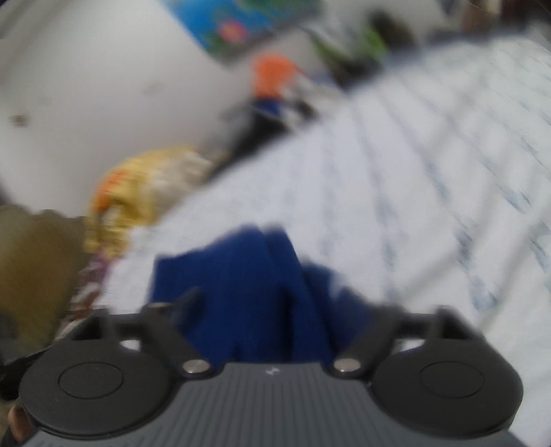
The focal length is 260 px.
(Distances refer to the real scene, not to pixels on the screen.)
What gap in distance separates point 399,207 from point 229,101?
2156 mm

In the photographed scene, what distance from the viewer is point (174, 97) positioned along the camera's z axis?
1.870 meters

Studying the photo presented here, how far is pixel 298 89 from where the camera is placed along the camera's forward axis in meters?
0.683

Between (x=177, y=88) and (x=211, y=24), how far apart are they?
2.184ft

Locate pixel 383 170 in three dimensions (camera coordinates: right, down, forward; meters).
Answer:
(0.133, -0.076, 0.291)

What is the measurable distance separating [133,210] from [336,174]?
2.745 feet

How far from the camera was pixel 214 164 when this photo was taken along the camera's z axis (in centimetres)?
79.5

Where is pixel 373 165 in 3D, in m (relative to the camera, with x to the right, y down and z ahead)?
(0.128, -0.087, 0.311)

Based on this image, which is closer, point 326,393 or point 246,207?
point 326,393

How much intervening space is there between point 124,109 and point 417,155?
2.340m

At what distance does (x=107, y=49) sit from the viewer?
4.844ft

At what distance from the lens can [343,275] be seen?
221 millimetres

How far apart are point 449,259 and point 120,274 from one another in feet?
2.528

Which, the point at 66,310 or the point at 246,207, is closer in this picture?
the point at 246,207

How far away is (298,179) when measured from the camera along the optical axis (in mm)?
411

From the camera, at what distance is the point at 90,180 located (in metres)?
1.934

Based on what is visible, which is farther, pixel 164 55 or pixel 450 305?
pixel 164 55

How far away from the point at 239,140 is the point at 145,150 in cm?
165.1

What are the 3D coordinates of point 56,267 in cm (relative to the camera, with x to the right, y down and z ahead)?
(-141.8, 23.0, 121.6)

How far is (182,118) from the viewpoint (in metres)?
1.967

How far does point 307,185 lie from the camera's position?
379mm

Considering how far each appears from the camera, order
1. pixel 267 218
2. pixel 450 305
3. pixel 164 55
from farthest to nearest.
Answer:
pixel 164 55 → pixel 267 218 → pixel 450 305

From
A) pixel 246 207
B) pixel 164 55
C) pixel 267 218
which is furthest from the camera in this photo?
pixel 164 55
